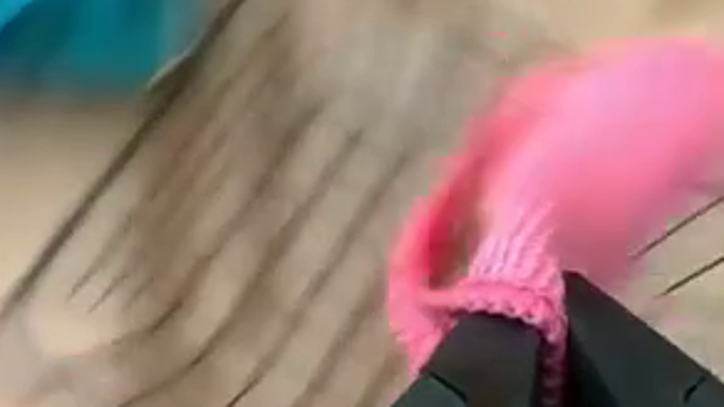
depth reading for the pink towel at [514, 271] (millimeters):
98
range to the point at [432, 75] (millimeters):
474
